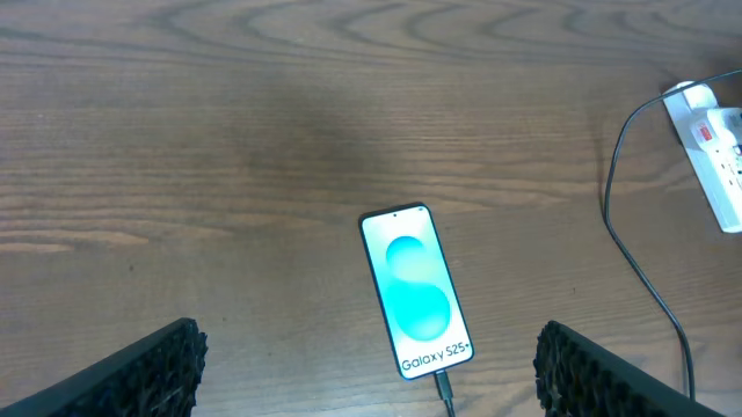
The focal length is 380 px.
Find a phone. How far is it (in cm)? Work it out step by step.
Pixel: (415, 291)
Opposite edges: (388, 208), (439, 368)
Span in pixels = √((439 - 388)² + (368 - 208)²) = 168 px
Actual span ≈ 15.9 cm
Depth = focal length · actual span / span in pixels = 380 · 15.9 / 168 = 36.0 cm
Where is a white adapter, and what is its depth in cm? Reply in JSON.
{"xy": [707, 123], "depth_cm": 45.6}
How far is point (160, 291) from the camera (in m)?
0.329
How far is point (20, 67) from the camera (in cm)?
36.7
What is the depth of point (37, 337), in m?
0.301
